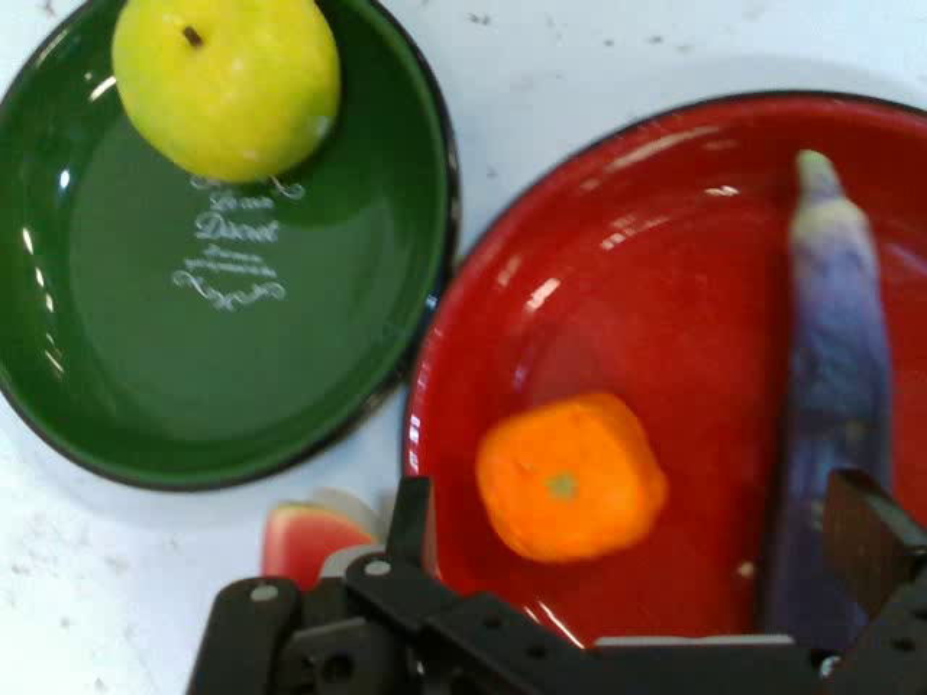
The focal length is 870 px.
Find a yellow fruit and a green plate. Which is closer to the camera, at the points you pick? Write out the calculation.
Yellow fruit: pixel (225, 80), depth ~ 31.7 cm
Green plate: pixel (87, 364), depth ~ 39.1 cm
Comparison: 31.7 < 39.1
Closer to the camera: yellow fruit
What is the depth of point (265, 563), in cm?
28.6
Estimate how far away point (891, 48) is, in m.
0.322
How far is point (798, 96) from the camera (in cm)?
28.7
